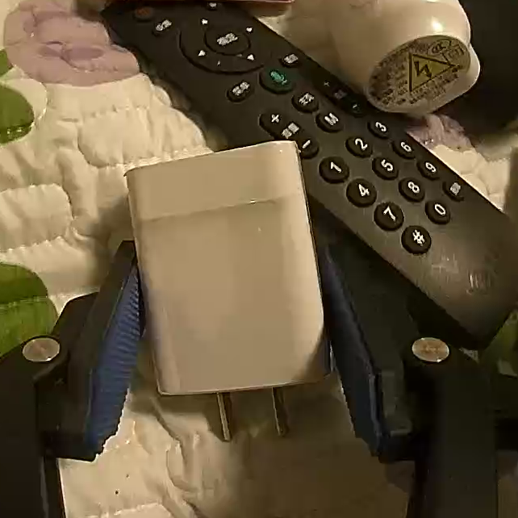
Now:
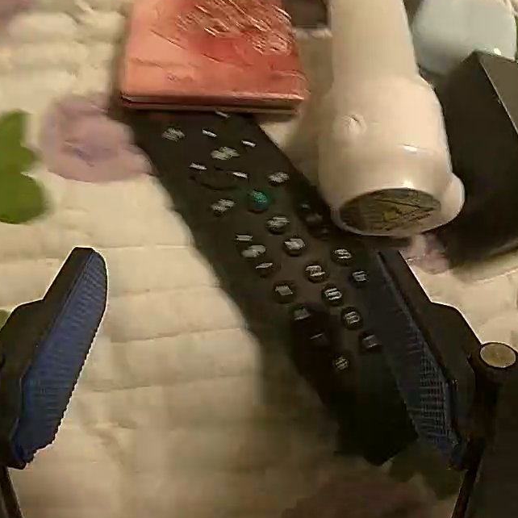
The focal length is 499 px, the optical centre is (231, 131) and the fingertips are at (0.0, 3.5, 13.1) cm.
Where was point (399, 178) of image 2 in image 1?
[433, 26]
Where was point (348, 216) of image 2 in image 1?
[377, 86]
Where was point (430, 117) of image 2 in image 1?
out of view
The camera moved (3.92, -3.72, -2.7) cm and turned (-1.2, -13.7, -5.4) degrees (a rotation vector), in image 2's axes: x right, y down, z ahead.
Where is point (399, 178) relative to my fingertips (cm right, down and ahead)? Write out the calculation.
Match in image 1: (433, 26)
Lens distortion: large, but it mostly cancels out here
Without the rotation = (433, 26) rotated by (1.2, 13.7, 5.4) degrees = (603, 28)
Disparity in x = 603 - 399 = 204 px
Pixels from centre = 603 - 231 = 372 px
Depth = (focal length * move right - pixels from centre * move ahead) / disparity = (499 * 3.92 - 372 * (-2.7)) / 204 = (1956.08 - (-1004.4)) / 204 = 2960.48 / 204 = 14.5 cm
Right of the camera ≈ 5.1 cm
Down from the camera ≈ 1.4 cm
Offset = (right, down, depth) - fingertips = (5.1, 1.4, 14.5) - (0.0, 3.5, 13.1) = (5.1, -2.1, 1.4) cm
Between the fingers? no
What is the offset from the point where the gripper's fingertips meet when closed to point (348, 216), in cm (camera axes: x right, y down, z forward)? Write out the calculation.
Match in image 1: (377, 86)
Lens distortion: small
Without the rotation = (377, 86) rotated by (1.2, 13.7, 5.4) degrees = (524, 91)
Disparity in x = 524 - 348 = 176 px
Pixels from centre = 524 - 231 = 293 px
Depth = (focal length * move right - pixels from centre * move ahead) / disparity = (499 * 3.92 - 293 * (-2.7)) / 176 = (1956.08 - (-791.1)) / 176 = 2747.18 / 176 = 15.6 cm
Right of the camera = (x - centre x) * depth / focal length = (348 - 231) * 15.6 / 499 = 3.7 cm
Down from the camera = (y - centre y) * depth / focal length = (216 - 131) * 15.6 / 499 = 2.7 cm
Offset = (right, down, depth) - fingertips = (3.7, 2.7, 15.6) - (0.0, 3.5, 13.1) = (3.7, -0.8, 2.5) cm
Between the fingers? no
